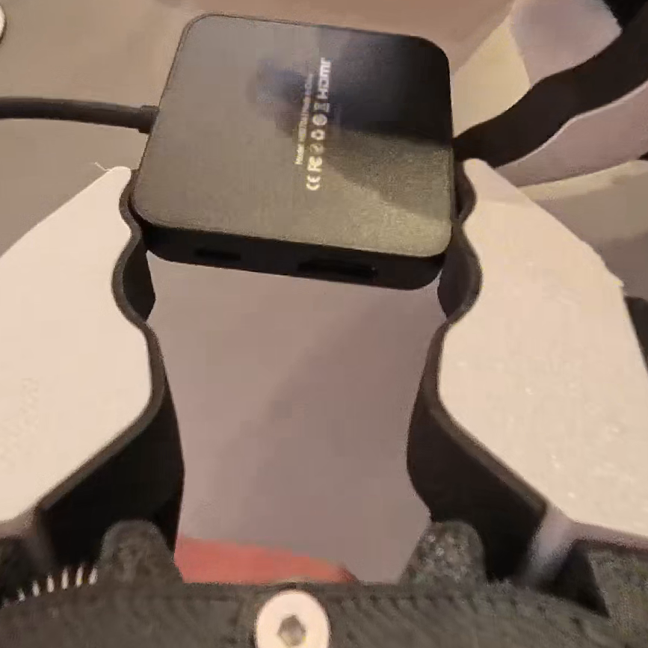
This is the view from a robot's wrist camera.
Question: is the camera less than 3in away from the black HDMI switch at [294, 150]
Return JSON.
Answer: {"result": false}

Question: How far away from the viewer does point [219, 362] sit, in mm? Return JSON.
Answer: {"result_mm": 266}

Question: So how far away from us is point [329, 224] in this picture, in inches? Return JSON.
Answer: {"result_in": 4.2}

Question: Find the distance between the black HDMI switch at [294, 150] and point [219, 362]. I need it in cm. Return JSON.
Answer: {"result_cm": 16.6}

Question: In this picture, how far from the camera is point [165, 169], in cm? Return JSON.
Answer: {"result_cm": 10.7}

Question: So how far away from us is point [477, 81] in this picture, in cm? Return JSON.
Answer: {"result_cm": 29.9}

